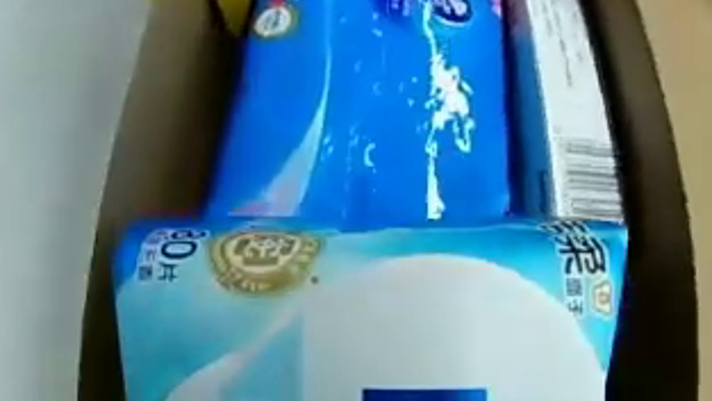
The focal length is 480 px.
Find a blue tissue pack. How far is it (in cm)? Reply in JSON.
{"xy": [369, 124], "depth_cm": 14.5}
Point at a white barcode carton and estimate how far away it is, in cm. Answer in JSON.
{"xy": [560, 112], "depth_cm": 14.4}
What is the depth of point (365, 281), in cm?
6.9
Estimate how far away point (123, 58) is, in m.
0.217
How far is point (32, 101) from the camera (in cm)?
20.8
